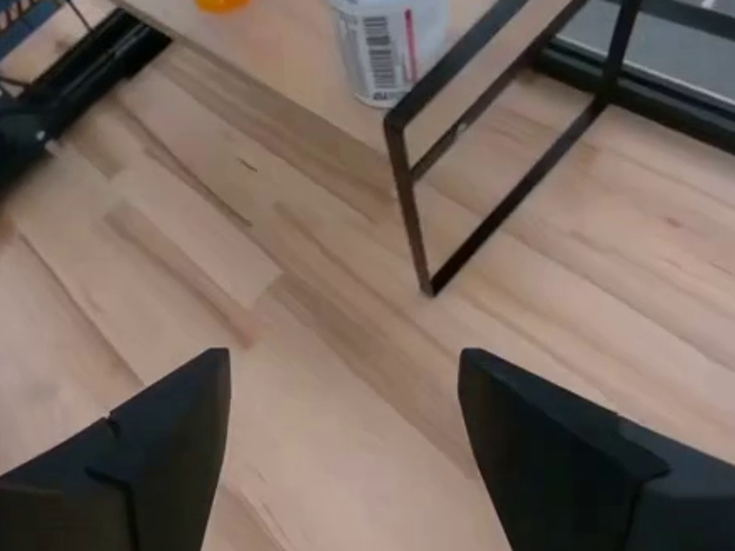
How far would I have to move to get from pixel column 390, row 217 to pixel column 729, row 236 in a straight line? [millimeters]
215 mm

How far would I have to move to get from pixel column 271, row 461 to pixel column 288, row 516 in a straight line? [millimeters]
35 mm

How far would I have to move to get from pixel column 595, row 199 to pixel column 12, row 261 in a straight line? [millimeters]
489 mm

Tell me the distance between the camera and pixel column 595, row 199. [millimeters]
397 mm

I need to know which is nearer the camera, pixel column 12, row 261 or pixel column 288, row 516.
pixel column 288, row 516

